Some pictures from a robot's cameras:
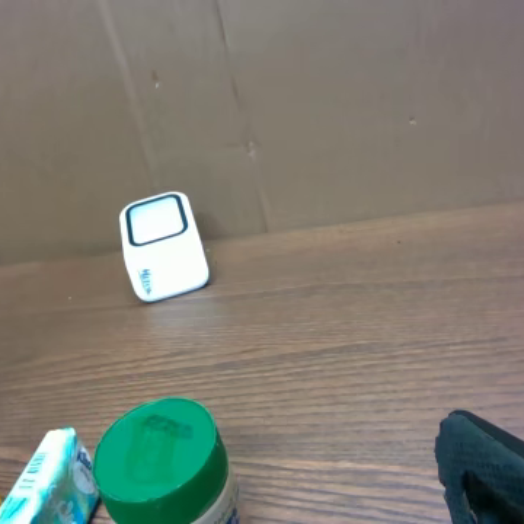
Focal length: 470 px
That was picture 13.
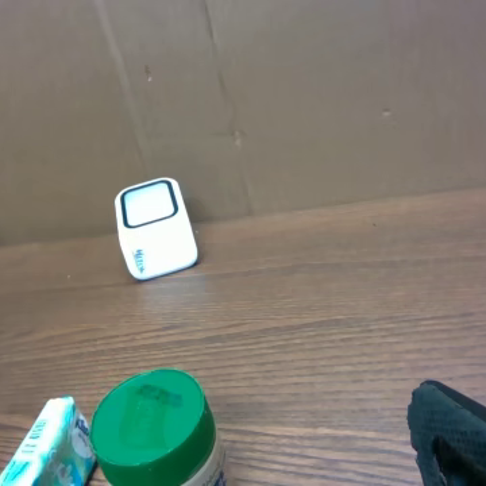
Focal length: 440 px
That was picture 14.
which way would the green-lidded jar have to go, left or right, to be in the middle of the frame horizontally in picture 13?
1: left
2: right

2: right

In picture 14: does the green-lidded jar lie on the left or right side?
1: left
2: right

1: left

